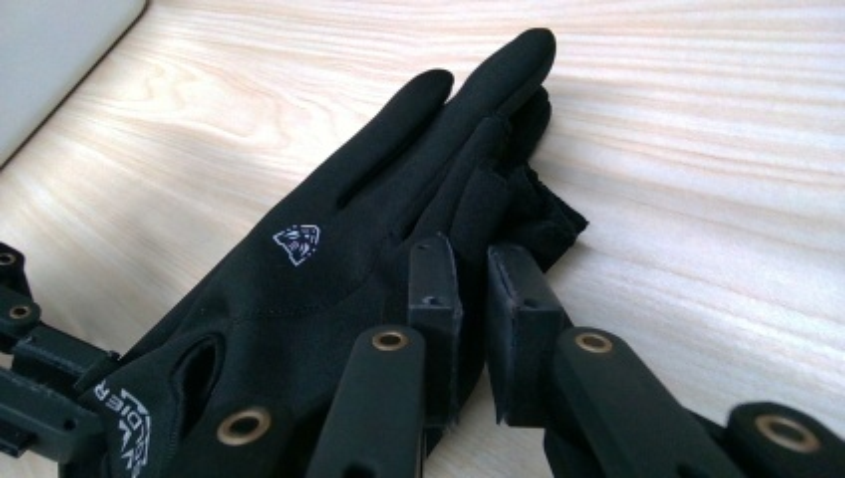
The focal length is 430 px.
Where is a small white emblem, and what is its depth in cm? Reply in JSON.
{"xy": [297, 239], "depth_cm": 13.9}
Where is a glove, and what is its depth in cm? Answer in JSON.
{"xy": [242, 355], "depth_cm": 12.2}
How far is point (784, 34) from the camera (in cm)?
14.5
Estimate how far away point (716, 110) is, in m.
0.142
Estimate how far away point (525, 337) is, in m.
0.072
